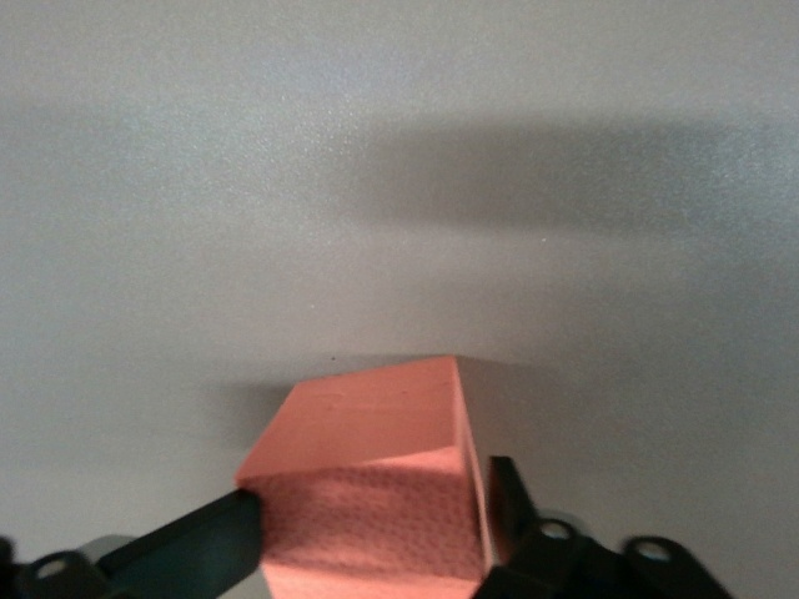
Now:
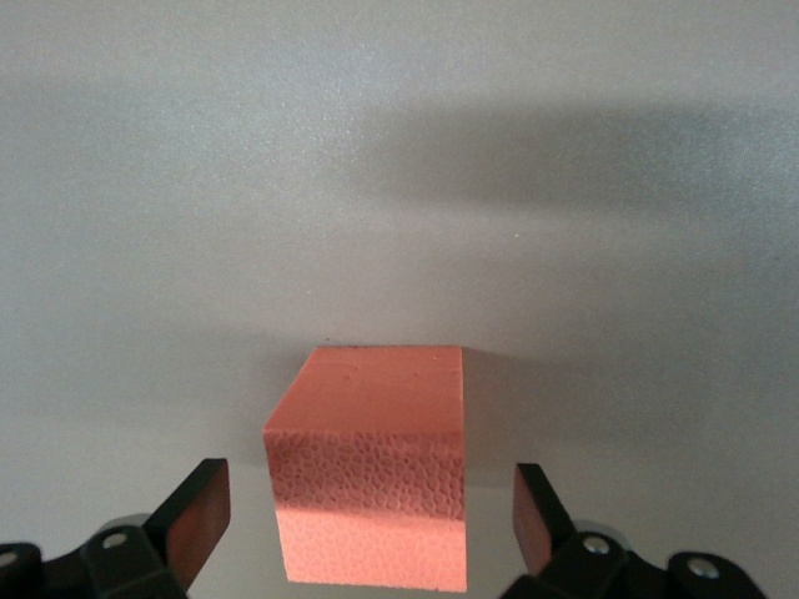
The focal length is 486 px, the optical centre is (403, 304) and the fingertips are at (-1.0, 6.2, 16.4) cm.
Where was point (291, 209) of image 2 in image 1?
[282, 229]
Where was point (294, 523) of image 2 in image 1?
[286, 585]
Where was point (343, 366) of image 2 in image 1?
[327, 396]
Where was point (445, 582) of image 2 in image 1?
out of view
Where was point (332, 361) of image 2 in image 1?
[315, 393]
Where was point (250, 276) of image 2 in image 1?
[238, 301]
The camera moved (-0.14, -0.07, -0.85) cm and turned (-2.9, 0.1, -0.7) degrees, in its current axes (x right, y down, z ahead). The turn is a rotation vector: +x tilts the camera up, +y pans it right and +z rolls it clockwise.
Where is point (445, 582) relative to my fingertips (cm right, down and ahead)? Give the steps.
Match in image 1: out of view, so can't triangulate
Depth ≈ 15.1 cm
Right of the camera = (x - centre x) × depth / focal length = (445 - 403) × 15.1 / 486 = 1.3 cm
Down from the camera = (y - centre y) × depth / focal length = (582 - 304) × 15.1 / 486 = 8.6 cm
Offset = (right, down, depth) - fingertips = (1.3, 8.6, 15.1) - (-1.0, 6.2, 16.4) = (2.3, 2.4, -1.3) cm
Between the fingers? no
